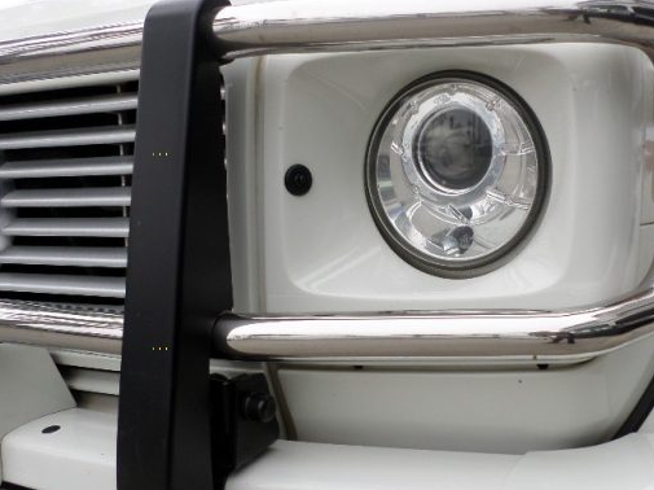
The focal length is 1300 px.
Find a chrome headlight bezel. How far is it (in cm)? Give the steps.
Location: (462, 192)
Opposite edges: (431, 272), (483, 75)
Size in the image = √((483 - 431)² + (272 - 75)²) = 204 px
Physical size ≈ 19.9 cm
Distance = focal length · physical size / size in the image = 1300 · 19.9 / 204 = 126.8 cm
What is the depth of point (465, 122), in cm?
126.9
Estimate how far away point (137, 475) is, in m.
1.239
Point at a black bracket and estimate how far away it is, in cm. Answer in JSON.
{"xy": [179, 337], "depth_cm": 122.7}
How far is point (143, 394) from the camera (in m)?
1.233
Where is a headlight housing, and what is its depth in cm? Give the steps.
Location: (456, 174)
Opposite edges: (451, 275), (461, 73)
Size in the image = √((461 - 451)² + (275 - 73)²) = 202 px
Physical size ≈ 19.9 cm
Distance = focal length · physical size / size in the image = 1300 · 19.9 / 202 = 128.1 cm
